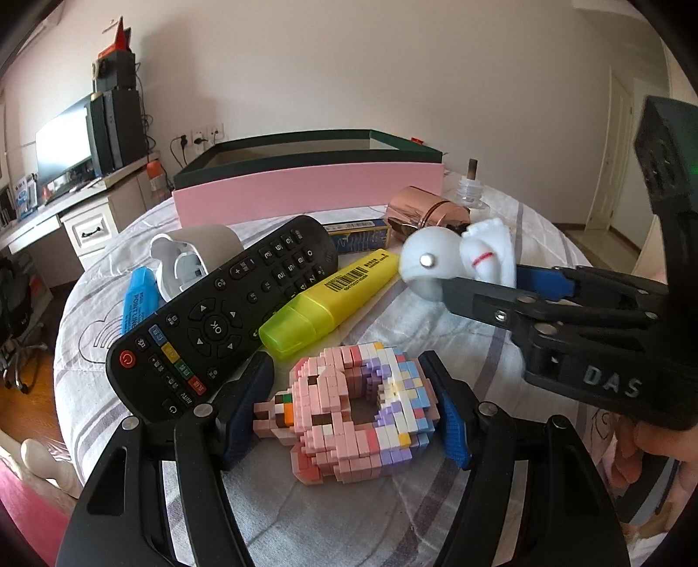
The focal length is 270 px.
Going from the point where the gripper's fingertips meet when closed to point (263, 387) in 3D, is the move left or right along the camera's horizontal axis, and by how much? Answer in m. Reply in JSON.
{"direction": "left", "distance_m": 0.030}

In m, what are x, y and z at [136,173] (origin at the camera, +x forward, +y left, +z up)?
(0.830, 0.886, 0.488)

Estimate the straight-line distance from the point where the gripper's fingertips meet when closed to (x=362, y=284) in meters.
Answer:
0.040

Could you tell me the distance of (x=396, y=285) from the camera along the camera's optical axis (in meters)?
0.161

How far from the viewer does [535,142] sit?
4.662 ft

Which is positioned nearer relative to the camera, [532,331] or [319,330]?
[532,331]

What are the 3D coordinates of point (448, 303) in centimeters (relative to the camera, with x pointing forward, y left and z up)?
(12.8, -5.3, -0.8)

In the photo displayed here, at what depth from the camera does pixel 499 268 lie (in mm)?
113

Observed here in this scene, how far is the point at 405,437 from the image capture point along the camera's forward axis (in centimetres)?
6.9

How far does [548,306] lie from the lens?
0.253 ft

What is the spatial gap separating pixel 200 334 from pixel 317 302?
5.6 cm

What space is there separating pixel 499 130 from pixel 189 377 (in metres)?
1.984

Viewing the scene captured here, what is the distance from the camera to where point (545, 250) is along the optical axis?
7.88 inches

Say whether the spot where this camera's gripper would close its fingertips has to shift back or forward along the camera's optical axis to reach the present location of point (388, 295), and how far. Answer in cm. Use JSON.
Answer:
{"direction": "forward", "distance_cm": 2.3}

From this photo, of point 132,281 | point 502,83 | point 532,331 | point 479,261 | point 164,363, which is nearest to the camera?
point 532,331

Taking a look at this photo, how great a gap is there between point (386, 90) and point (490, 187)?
1159 millimetres

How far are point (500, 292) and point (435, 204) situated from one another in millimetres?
96

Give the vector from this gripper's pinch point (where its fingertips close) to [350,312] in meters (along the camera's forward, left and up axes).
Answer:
(0.005, -0.005, 0.022)

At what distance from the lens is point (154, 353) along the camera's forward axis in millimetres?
85

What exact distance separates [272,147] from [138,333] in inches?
16.07

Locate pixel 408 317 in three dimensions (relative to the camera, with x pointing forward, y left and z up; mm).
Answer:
(140, -35, -16)

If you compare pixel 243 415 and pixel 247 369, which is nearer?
pixel 243 415

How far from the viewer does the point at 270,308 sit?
12.9 cm

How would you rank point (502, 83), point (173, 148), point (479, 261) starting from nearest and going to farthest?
1. point (479, 261)
2. point (173, 148)
3. point (502, 83)

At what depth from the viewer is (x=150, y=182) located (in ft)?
2.857

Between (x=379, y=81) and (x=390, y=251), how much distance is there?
4.461 feet

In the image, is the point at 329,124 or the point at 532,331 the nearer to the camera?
the point at 532,331
